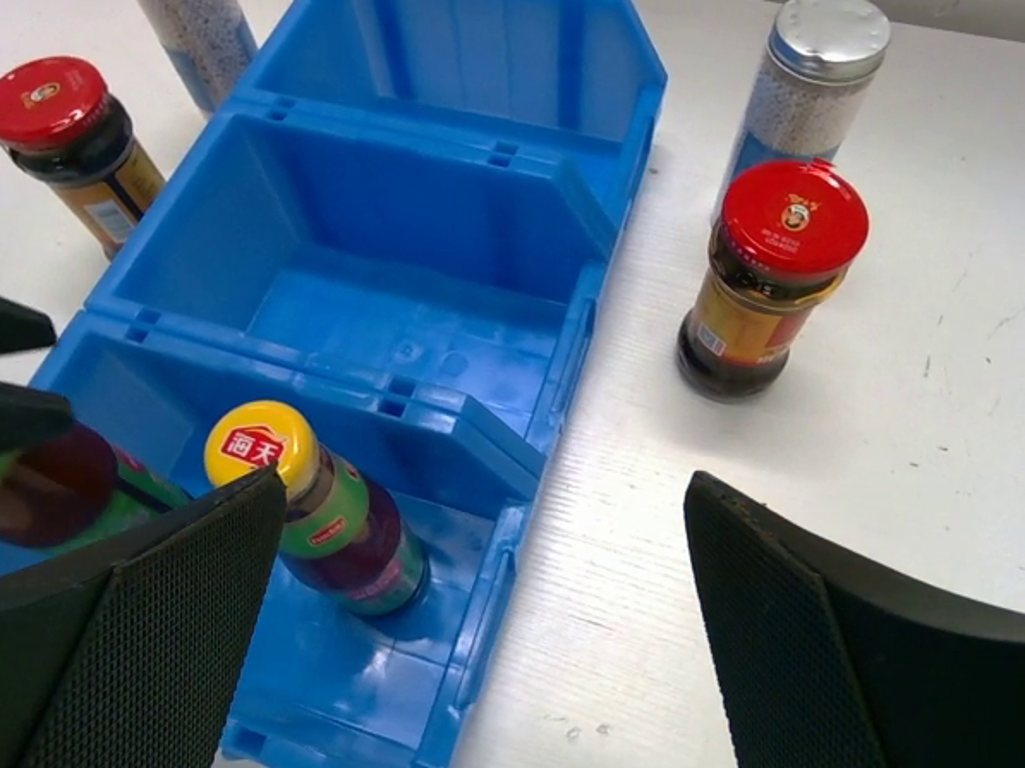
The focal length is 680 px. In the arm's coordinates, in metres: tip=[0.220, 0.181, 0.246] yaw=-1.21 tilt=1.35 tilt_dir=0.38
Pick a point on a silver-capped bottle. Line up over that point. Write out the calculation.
Silver-capped bottle: pixel (828, 36)
Going straight down, the gripper lands at: (526, 640)
Error right in the picture ≈ 0.158 m
Error up in the picture ≈ 0.268 m
Picture right, in the arm's axes = (cos(yaw), sin(yaw)) = (cos(-1.21), sin(-1.21)) = (0.353, -0.936)
Picture up, in the arm's axes = (-sin(yaw), cos(yaw)) = (0.936, 0.353)
Move = error right × picture right + error up × picture up = 0.158 × (0.353, -0.936) + 0.268 × (0.936, 0.353) = (0.307, -0.053) m
Goal = tip + move = (0.220, 0.181) + (0.307, -0.053) = (0.527, 0.128) m
Length of the move = √(0.307² + (-0.053)²) = 0.312 m
Lined up before moving (within 0.02 m)? 0.312 ≥ 0.02, so no
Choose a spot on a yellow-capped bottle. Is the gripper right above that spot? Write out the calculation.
Yellow-capped bottle: pixel (347, 547)
Going straight down, the gripper lands at: (526, 640)
Error right in the picture ≈ -0.063 m
Error up in the picture ≈ 0.016 m
Picture right, in the arm's axes = (cos(yaw), sin(yaw)) = (cos(-1.21), sin(-1.21)) = (0.353, -0.936)
Picture up, in the arm's axes = (-sin(yaw), cos(yaw)) = (0.936, 0.353)
Move = error right × picture right + error up × picture up = -0.063 × (0.353, -0.936) + 0.016 × (0.936, 0.353) = (-0.007, 0.065) m
Goal = tip + move = (0.220, 0.181) + (-0.007, 0.065) = (0.213, 0.246) m
Length of the move = √((-0.007)² + 0.065²) = 0.065 m
Lined up (within 0.02 m)? 0.065 ≥ 0.02, so no
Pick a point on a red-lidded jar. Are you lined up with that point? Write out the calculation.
Red-lidded jar: pixel (790, 231)
Going straight down, the gripper lands at: (526, 640)
Error right in the picture ≈ 0.124 m
Error up in the picture ≈ 0.158 m
Picture right, in the arm's axes = (cos(yaw), sin(yaw)) = (cos(-1.21), sin(-1.21)) = (0.353, -0.936)
Picture up, in the arm's axes = (-sin(yaw), cos(yaw)) = (0.936, 0.353)
Move = error right × picture right + error up × picture up = 0.124 × (0.353, -0.936) + 0.158 × (0.936, 0.353) = (0.192, -0.060) m
Goal = tip + move = (0.220, 0.181) + (0.192, -0.060) = (0.412, 0.121) m
Length of the move = √(0.192² + (-0.060)²) = 0.201 m
Lined up (within 0.02 m)? 0.201 ≥ 0.02, so no
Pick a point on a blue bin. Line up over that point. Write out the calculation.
Blue bin: pixel (378, 246)
Going straight down, the gripper lands at: (526, 640)
Error right in the picture ≈ -0.101 m
Error up in the picture ≈ 0.252 m
Picture right, in the arm's axes = (cos(yaw), sin(yaw)) = (cos(-1.21), sin(-1.21)) = (0.353, -0.936)
Picture up, in the arm's axes = (-sin(yaw), cos(yaw)) = (0.936, 0.353)
Move = error right × picture right + error up × picture up = -0.101 × (0.353, -0.936) + 0.252 × (0.936, 0.353) = (0.200, 0.183) m
Goal = tip + move = (0.220, 0.181) + (0.200, 0.183) = (0.420, 0.364) m
Length of the move = √(0.200² + 0.183²) = 0.271 m
Lined up before moving (within 0.02 m)? 0.271 ≥ 0.02, so no
